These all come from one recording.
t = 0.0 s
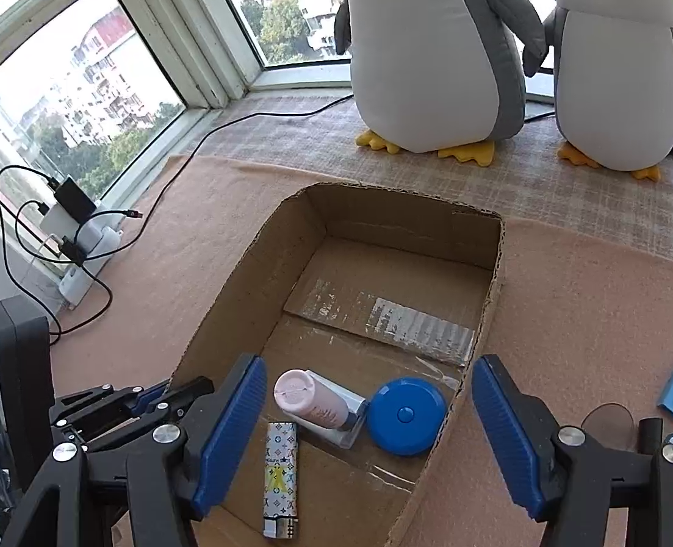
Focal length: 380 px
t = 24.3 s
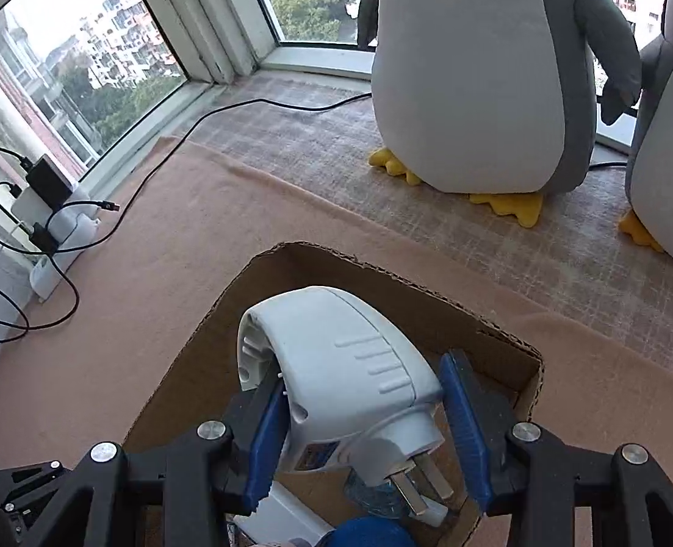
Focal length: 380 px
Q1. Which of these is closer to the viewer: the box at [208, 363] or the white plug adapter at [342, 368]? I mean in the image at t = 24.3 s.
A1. white plug adapter

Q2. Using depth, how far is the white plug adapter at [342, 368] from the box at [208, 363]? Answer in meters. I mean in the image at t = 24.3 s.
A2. 0.139

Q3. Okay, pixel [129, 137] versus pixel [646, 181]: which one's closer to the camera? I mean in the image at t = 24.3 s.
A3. pixel [646, 181]

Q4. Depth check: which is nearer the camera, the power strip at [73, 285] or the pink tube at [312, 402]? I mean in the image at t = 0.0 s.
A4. pink tube

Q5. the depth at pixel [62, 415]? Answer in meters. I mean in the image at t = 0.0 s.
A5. 0.182

